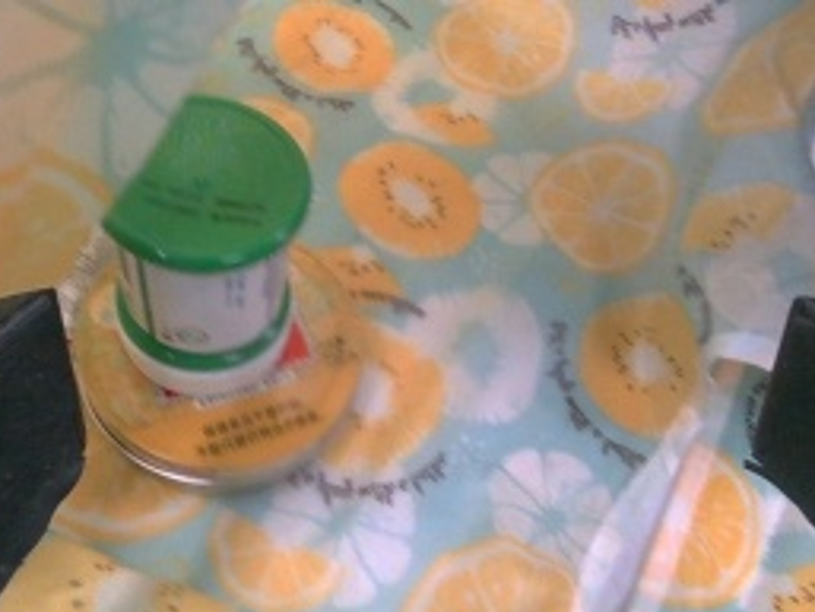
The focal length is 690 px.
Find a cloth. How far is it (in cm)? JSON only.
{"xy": [521, 585], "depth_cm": 17.4}
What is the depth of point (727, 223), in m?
0.195
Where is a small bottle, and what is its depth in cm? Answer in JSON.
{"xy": [204, 217], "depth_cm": 12.4}
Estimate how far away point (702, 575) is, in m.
0.185
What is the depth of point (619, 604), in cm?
18.3
